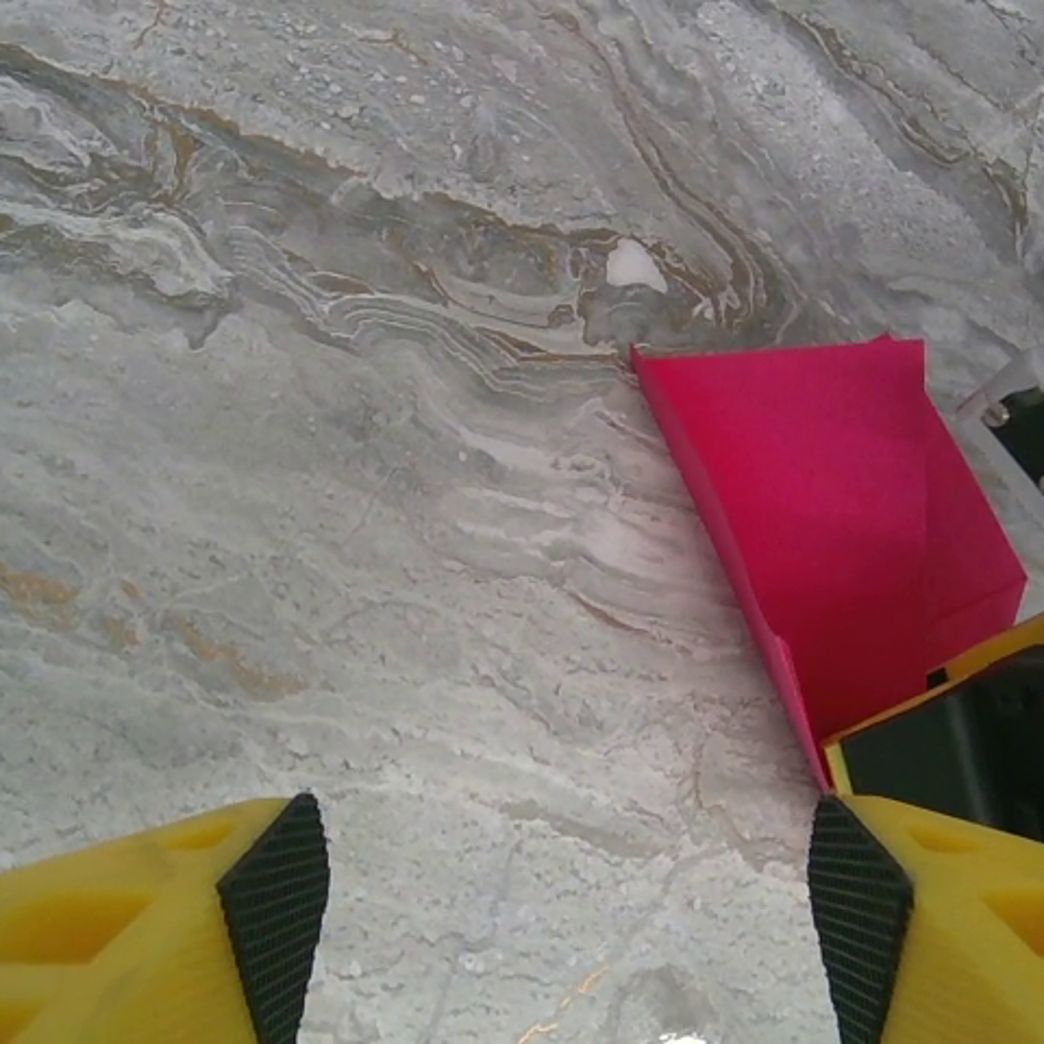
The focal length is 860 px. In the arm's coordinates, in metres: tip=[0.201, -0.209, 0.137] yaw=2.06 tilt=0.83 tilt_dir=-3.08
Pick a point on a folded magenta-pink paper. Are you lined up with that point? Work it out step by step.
Folded magenta-pink paper: pixel (829, 501)
Going straight down, the gripper lands at: (352, 808)
Offset right in the picture: about 0.143 m
Offset up in the picture: about 0.092 m
Picture right, in the arm's axes = (cos(yaw), sin(yaw)) = (cos(2.06), sin(2.06)) = (-0.470, 0.883)
Picture up, in the arm's axes = (-sin(yaw), cos(yaw)) = (-0.883, -0.470)
Move = offset right * picture right + offset up * picture up = 0.143 * (-0.470, 0.883) + 0.092 * (-0.883, -0.470) = (-0.148, 0.083) m
Goal = tip + move = (0.201, -0.209) + (-0.148, 0.083) = (0.053, -0.126) m
Length of the move = sqrt((-0.148)^2 + 0.083^2) = 0.170 m
Lined up (within 0.02 m)? 0.170 >= 0.02, so no
